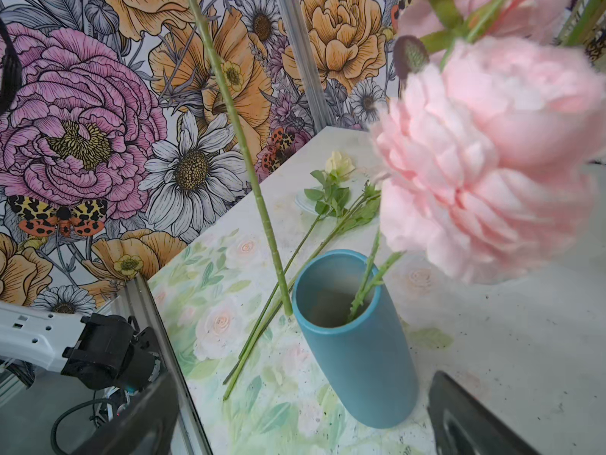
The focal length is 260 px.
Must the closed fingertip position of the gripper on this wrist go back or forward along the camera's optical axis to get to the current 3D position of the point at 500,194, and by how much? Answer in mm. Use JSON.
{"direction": "back", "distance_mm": 28}

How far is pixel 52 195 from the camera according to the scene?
0.541 metres

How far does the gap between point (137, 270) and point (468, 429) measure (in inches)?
31.68

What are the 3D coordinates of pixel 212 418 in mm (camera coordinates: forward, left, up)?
(372, 137, -272)

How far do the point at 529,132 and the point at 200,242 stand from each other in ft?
2.343

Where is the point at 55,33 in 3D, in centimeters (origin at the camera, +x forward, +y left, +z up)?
(48.1, 44.9, 32.8)

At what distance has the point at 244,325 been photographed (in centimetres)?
46.5

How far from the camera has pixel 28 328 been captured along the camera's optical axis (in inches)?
12.77

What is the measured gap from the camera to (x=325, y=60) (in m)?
0.757

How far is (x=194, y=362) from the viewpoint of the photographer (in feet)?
1.474

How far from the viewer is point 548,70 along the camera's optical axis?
2.61 inches

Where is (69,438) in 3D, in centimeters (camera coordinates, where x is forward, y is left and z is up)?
(43.0, 41.4, -34.9)

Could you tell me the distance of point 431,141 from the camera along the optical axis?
7.1 cm

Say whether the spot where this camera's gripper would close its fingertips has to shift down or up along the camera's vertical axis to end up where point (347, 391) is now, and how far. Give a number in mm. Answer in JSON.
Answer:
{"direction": "down", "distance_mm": 86}

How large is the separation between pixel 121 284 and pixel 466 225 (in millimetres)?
824

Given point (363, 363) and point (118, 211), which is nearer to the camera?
point (363, 363)

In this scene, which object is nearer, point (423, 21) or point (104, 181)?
point (423, 21)

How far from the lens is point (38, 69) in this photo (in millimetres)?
481

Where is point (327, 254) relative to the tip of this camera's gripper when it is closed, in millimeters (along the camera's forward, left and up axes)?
(122, -22, 33)

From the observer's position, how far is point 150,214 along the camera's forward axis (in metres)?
0.670

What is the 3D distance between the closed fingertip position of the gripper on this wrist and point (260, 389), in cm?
34.1

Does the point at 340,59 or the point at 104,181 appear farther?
the point at 340,59

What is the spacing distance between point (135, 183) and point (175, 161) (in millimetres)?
106

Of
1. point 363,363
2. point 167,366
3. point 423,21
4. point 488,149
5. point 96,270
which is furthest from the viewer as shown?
point 96,270

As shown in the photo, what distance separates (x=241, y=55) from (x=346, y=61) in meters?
0.280

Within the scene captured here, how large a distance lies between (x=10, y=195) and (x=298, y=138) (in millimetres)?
711

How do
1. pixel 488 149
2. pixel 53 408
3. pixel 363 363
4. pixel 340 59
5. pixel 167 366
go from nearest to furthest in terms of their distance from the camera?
pixel 488 149, pixel 363 363, pixel 167 366, pixel 53 408, pixel 340 59
